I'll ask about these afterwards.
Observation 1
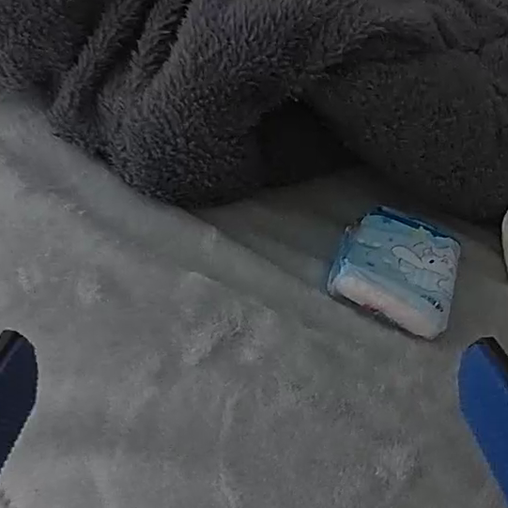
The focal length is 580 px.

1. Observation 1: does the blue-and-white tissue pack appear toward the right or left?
right
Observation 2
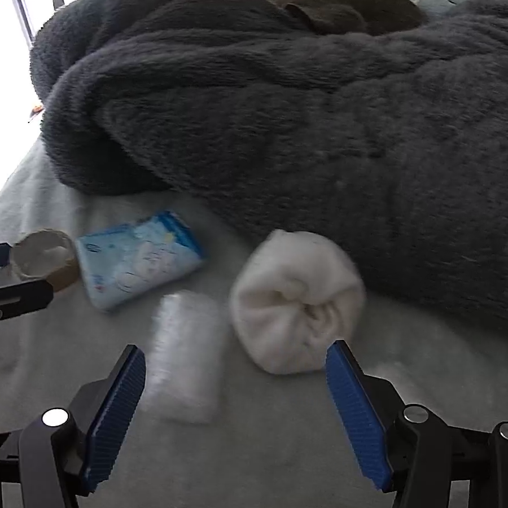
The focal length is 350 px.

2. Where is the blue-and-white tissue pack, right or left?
left
